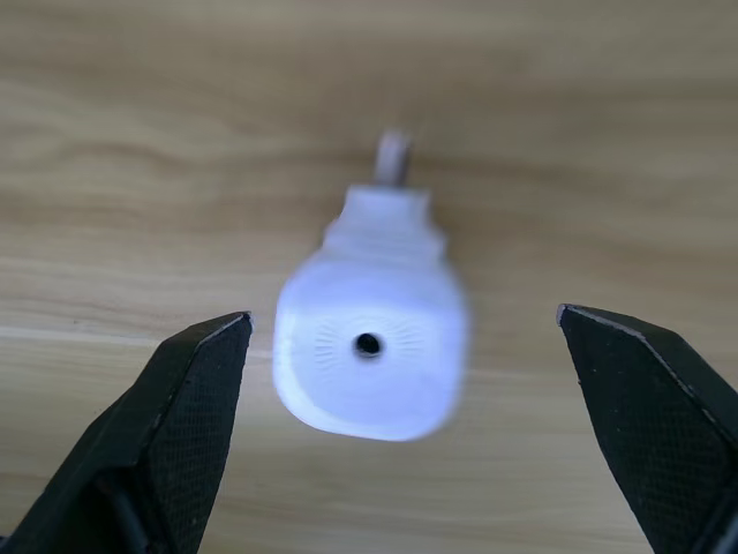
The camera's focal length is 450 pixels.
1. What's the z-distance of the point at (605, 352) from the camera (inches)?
Roughly 3 in from the viewpoint.
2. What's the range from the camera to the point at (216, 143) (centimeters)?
I'd estimate 16 cm.
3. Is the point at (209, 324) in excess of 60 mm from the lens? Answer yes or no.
Yes.
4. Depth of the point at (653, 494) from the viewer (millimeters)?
Around 70 mm.
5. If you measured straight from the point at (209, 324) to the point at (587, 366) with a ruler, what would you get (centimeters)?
Roughly 8 cm in a straight line.
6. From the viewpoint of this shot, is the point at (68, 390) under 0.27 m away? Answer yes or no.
Yes.
